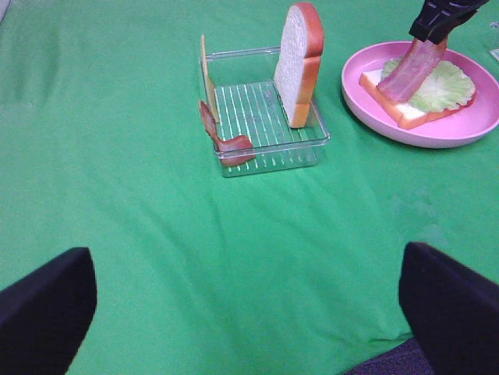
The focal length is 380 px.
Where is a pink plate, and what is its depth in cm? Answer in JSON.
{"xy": [461, 128], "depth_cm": 50.6}
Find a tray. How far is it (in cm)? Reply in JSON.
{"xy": [238, 89], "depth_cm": 57.2}
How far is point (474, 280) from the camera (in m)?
0.093
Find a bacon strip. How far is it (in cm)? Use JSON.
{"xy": [423, 56], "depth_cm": 47.7}
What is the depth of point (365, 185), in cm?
45.7
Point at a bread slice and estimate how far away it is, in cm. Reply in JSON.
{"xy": [302, 41], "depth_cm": 44.3}
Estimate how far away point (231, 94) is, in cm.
56.5
